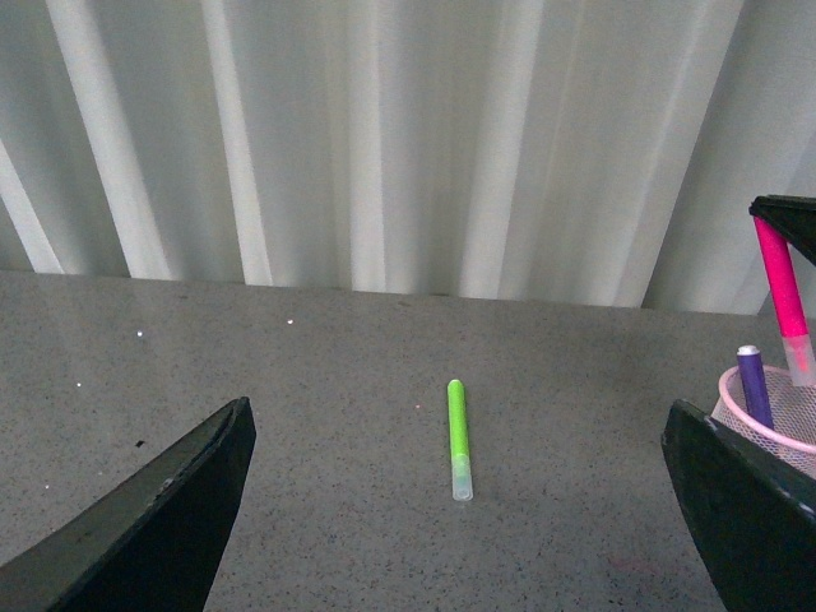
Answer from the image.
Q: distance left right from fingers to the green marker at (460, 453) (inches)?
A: About 1.4 inches right.
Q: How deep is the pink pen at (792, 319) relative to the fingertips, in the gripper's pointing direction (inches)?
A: The pink pen at (792, 319) is 7.9 inches ahead.
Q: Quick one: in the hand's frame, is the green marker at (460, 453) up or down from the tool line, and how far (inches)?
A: Shift 9.8 inches down.
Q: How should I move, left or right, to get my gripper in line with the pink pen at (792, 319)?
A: Easy: right.
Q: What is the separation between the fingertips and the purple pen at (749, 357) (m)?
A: About 0.380 metres straight-line.
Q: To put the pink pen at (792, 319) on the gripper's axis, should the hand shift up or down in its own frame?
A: Go down.
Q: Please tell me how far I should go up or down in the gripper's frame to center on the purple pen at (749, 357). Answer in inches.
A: Move the gripper 6.0 inches down.
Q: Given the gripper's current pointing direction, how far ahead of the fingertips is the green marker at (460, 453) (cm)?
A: 23.7 centimetres from the fingertips.
